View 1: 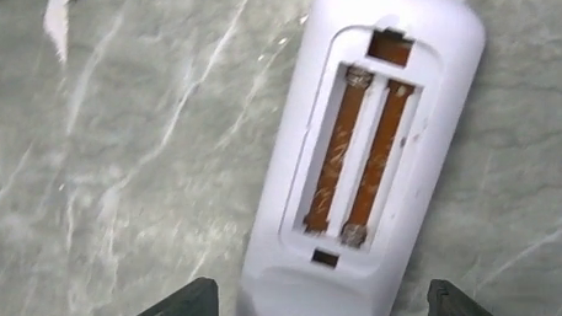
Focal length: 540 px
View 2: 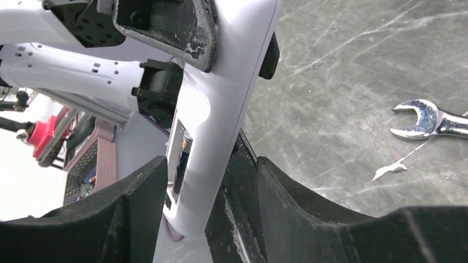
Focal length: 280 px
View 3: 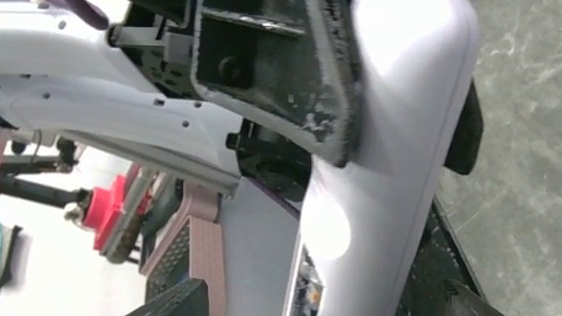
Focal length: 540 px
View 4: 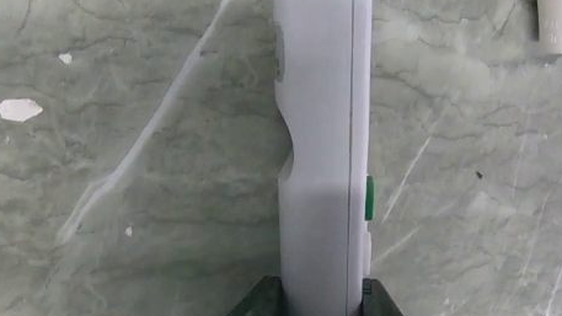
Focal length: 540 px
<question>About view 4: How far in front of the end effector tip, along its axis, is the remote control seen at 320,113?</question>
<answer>Approximately 8 millimetres.</answer>
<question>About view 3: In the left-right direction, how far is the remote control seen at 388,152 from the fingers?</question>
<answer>Should be 16 millimetres right.</answer>
